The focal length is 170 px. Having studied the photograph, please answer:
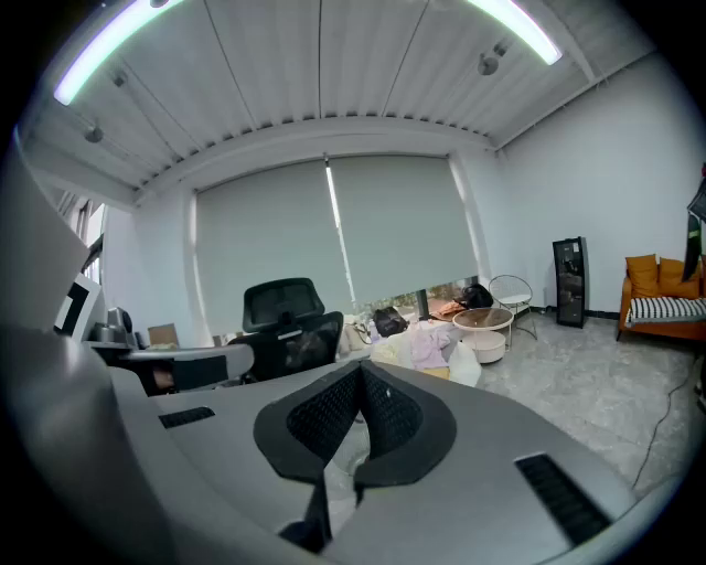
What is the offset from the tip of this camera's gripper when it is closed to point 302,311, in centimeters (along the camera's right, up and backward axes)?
(-23.5, -6.5, -55.0)

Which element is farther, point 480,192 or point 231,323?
point 480,192

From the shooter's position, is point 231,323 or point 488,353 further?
point 231,323

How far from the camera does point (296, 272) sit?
1.663 m

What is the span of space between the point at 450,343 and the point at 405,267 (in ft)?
3.051

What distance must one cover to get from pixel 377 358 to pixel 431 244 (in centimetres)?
143.7

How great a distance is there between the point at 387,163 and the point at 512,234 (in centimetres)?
204.1

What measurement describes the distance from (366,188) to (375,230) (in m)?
0.522

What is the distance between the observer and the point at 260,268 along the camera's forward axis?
63.18 inches

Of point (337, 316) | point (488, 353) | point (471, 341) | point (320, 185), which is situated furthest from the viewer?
point (320, 185)

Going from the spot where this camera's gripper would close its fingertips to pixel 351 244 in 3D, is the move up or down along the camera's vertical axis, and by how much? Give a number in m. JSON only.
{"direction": "up", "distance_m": 0.465}

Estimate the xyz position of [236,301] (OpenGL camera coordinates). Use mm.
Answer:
(-1362, -205, -1560)

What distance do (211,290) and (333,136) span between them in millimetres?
2203

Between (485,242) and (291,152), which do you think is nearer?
(291,152)

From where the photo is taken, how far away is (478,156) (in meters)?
1.841

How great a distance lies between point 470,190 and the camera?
182.1 centimetres

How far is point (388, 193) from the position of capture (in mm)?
1821

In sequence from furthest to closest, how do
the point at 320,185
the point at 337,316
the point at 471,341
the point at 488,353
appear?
1. the point at 320,185
2. the point at 471,341
3. the point at 488,353
4. the point at 337,316

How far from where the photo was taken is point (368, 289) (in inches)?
70.27

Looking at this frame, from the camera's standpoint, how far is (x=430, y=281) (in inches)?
74.90

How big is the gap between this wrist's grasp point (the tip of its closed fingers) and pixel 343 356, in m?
1.556

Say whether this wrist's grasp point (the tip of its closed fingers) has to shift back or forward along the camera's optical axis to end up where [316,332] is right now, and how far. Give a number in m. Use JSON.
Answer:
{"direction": "forward", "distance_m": 0.636}

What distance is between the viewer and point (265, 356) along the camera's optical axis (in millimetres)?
641

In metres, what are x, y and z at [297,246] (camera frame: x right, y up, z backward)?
(-0.678, 0.382, -1.665)

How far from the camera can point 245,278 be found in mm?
1578

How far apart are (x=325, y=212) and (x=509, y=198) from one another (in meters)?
2.734

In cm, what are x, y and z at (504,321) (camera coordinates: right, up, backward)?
(129.0, -35.0, -121.9)
